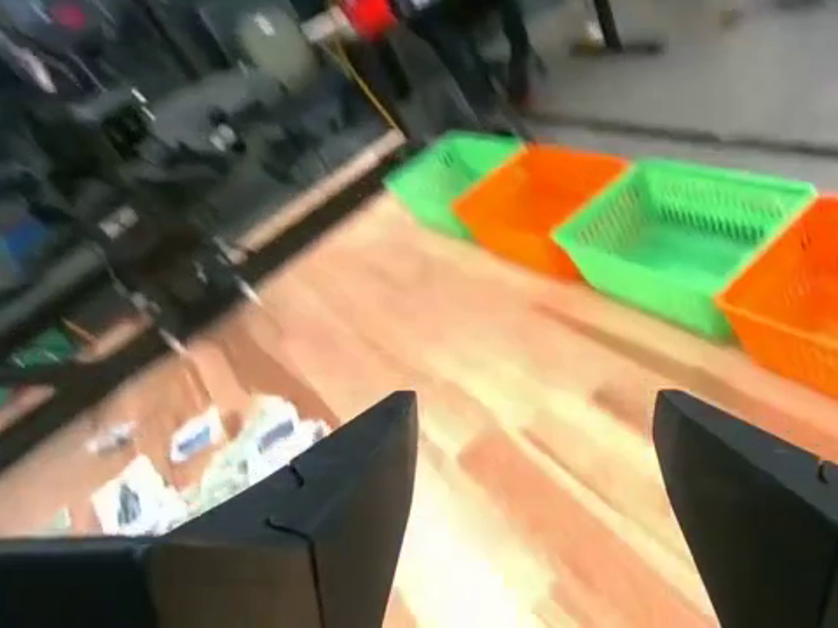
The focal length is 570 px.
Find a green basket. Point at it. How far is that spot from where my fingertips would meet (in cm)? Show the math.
Where the fingertips would meet: pixel (544, 410), depth ≈ 10.9 cm
Green basket: pixel (660, 241), depth ≈ 47.0 cm
Ahead = object depth - fingertip depth = 47.0 - 10.9 = 36.1 cm
Right of the fingertips ≈ 13.1 cm
Down from the fingertips ≈ -7.8 cm
Straight-line distance = sqrt(ahead^2 + right^2 + down^2) = sqrt(36.1^2 + 13.1^2 + (-7.8)^2) = 39.2 cm
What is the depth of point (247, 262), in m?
0.80
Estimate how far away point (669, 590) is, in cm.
27.8
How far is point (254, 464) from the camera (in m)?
0.47
